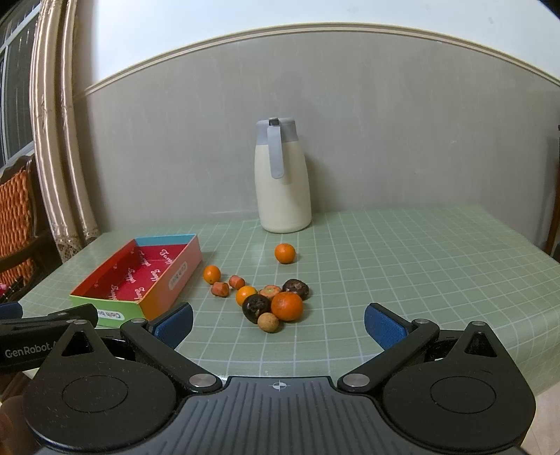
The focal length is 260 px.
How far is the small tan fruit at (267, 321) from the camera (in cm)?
33.9
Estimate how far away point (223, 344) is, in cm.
30.8
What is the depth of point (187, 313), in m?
0.121
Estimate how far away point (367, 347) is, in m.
0.274
